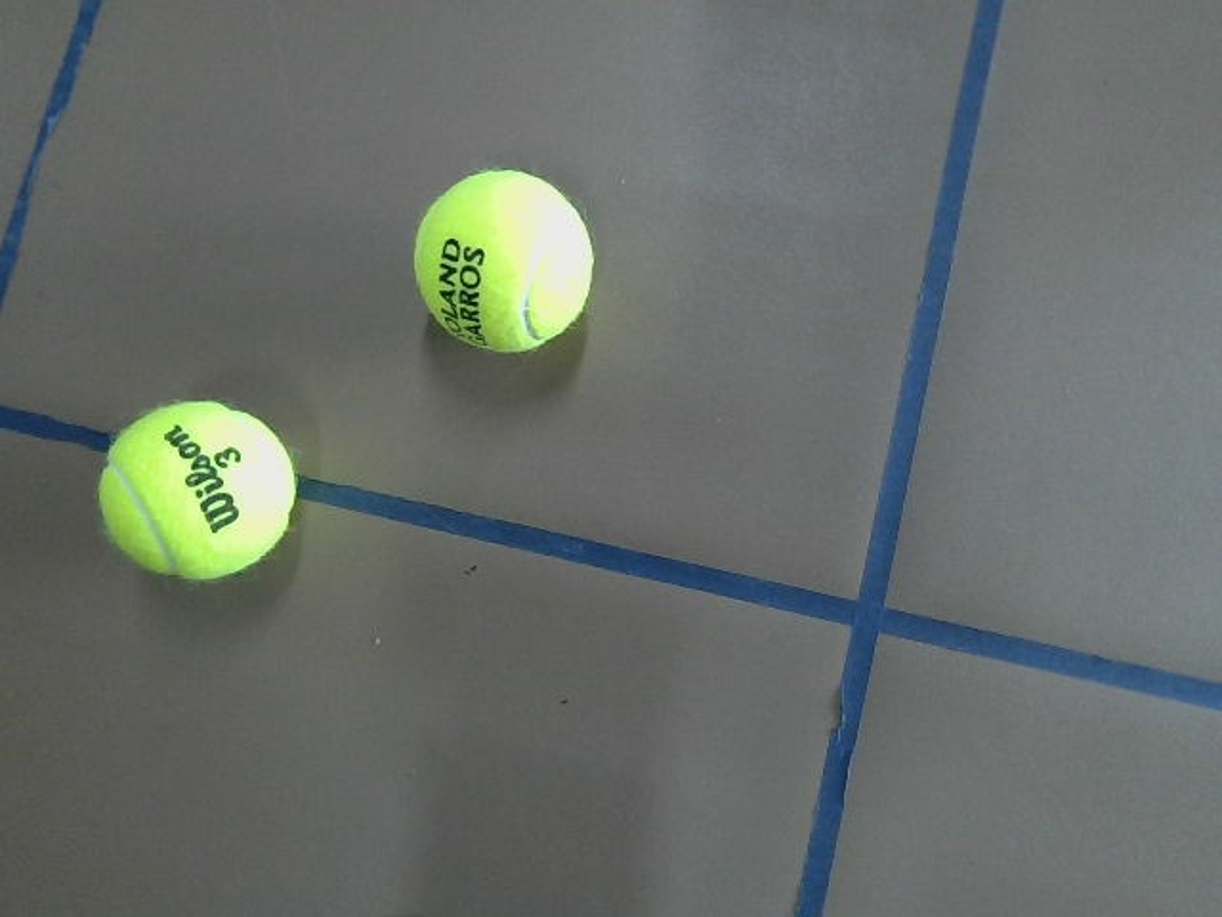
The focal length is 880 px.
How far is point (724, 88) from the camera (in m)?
0.378
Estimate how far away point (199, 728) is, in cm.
36.3
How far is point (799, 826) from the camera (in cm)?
33.9
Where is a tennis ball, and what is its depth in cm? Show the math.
Location: (503, 243)
Edge pixels: (504, 170), (504, 350)
Span in the image = 350 - 170 = 180 px
True span ~ 6.5 cm
Distance = focal length * true span / span in the image = 880 * 6.5 / 180 = 31.8 cm
